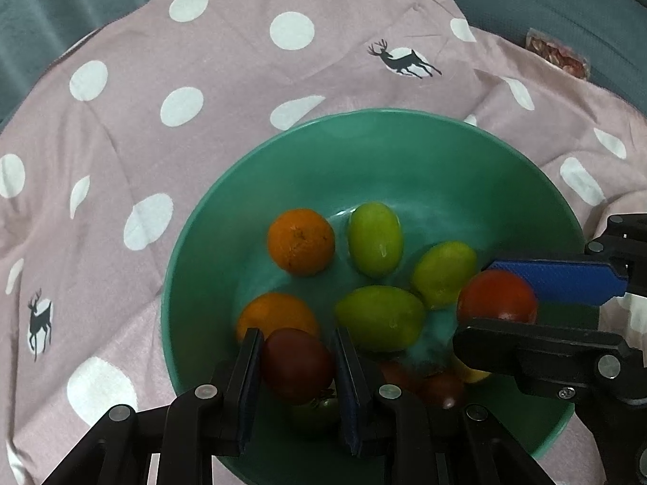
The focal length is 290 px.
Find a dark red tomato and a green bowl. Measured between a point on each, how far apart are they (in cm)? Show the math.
Dark red tomato: at (296, 363), depth: about 10.1 cm
Green bowl: at (452, 181), depth: about 16.8 cm
Gap across the image: about 13.5 cm
Depth gap = 16.8 - 10.1 = 6.7 cm
Distance = sqrt(gap across the image^2 + depth gap^2) = sqrt(13.5^2 + 6.7^2) = 15.1 cm
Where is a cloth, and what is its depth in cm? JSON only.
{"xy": [72, 213], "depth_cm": 32.9}
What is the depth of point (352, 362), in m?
0.09
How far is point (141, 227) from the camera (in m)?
0.27
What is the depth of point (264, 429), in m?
0.12
